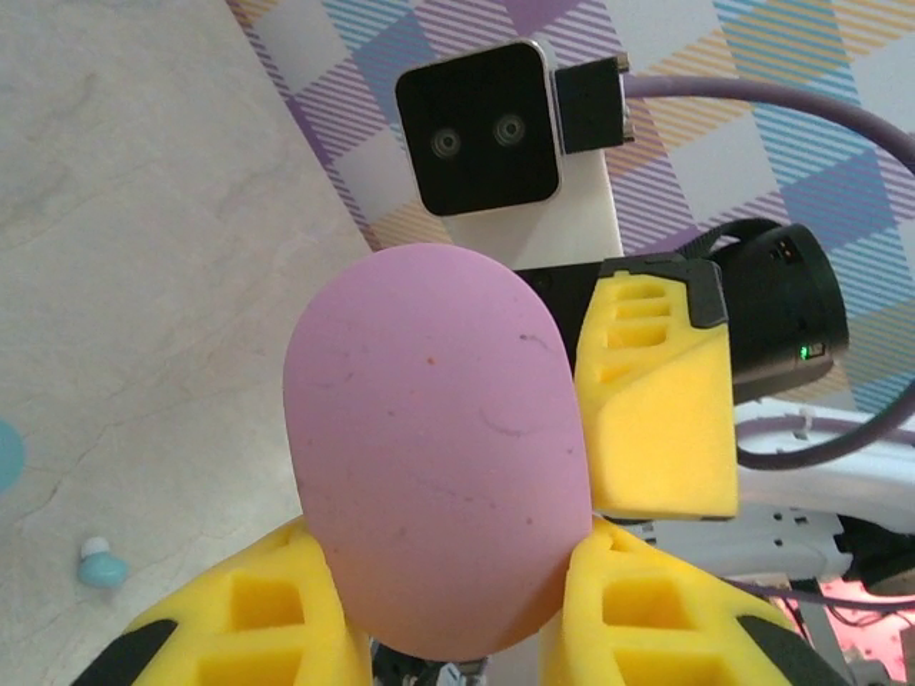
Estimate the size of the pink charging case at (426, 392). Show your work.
Actual size ≈ 5.8 cm
Endpoints: (400, 248), (476, 657)
Size in pixels = sqrt((476 - 400)^2 + (657 - 248)^2) = 416 px
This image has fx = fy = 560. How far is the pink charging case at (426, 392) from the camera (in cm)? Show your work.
Distance = focal length * actual size / size in pixels = 560 * 5.8 / 416 = 7.8 cm
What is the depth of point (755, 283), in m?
0.208
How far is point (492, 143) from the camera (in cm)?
14.9
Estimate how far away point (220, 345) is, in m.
0.416
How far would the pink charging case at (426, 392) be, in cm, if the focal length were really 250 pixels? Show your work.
Distance = focal length * actual size / size in pixels = 250 * 5.8 / 416 = 3.5 cm
